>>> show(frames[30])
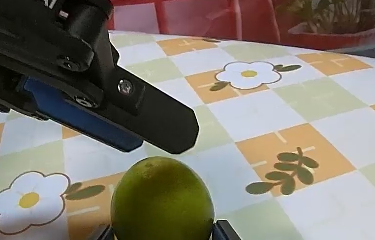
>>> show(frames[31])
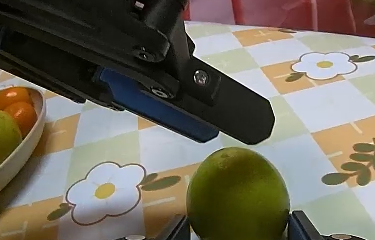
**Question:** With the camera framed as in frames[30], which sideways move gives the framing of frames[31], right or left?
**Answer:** Left

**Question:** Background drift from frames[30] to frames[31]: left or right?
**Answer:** Right

